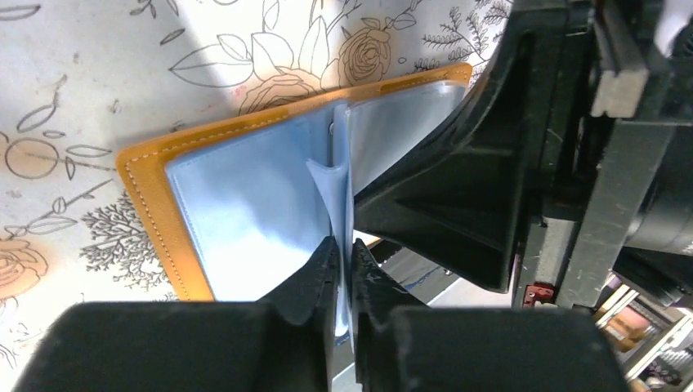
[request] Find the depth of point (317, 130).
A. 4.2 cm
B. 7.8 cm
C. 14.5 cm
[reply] C
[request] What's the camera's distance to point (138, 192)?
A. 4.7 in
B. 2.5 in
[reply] A
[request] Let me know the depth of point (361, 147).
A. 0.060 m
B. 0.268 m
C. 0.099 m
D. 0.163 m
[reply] D
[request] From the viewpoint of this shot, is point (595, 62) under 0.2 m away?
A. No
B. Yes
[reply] B
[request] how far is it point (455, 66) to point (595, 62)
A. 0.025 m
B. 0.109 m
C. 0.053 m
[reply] B
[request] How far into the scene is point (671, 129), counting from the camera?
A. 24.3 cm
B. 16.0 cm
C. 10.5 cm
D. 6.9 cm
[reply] D
